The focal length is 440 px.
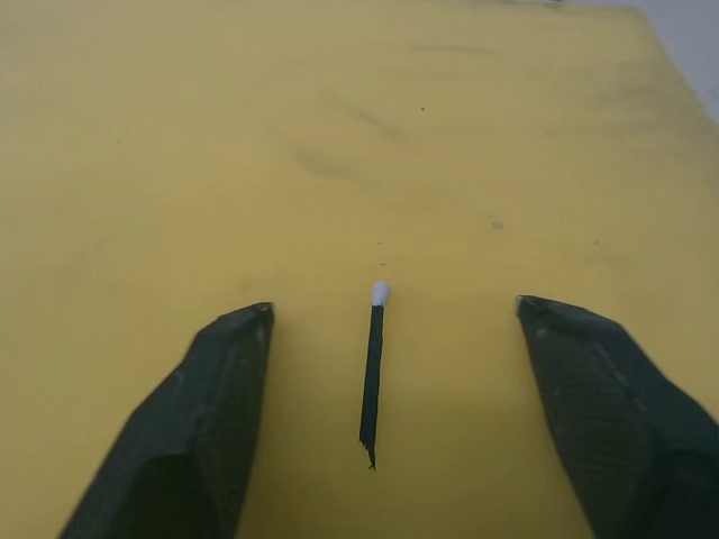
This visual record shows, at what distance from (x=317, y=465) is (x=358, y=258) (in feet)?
0.185

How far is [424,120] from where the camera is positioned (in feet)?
0.580

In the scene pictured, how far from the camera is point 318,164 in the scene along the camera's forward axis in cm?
15.3

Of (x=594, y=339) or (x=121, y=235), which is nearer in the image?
(x=594, y=339)

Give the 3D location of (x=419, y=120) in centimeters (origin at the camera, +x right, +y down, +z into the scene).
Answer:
(2.4, -6.2, 17.7)

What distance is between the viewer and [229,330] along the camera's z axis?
0.086m

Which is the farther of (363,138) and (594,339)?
(363,138)

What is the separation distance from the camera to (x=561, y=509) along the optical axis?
0.253ft

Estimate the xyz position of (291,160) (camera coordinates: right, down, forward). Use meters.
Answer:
(-0.025, -0.040, 0.154)

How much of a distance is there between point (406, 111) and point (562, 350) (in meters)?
0.129

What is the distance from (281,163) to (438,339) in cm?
8.6

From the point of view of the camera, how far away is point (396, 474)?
8.5cm

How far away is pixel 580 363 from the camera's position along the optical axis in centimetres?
7.6

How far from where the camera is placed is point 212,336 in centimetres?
8.3

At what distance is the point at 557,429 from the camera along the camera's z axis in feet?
0.275

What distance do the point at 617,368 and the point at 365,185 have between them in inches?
3.86

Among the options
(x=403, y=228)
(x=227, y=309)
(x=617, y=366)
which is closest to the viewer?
(x=617, y=366)

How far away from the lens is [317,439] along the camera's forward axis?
8.9 cm

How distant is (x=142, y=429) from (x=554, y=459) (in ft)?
0.243

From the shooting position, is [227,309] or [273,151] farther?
[273,151]

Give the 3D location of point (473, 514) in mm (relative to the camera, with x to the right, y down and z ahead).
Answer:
(21, 44, 79)

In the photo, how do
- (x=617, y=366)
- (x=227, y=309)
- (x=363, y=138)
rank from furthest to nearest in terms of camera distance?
(x=363, y=138) > (x=227, y=309) > (x=617, y=366)

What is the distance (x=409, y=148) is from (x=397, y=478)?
0.383 ft
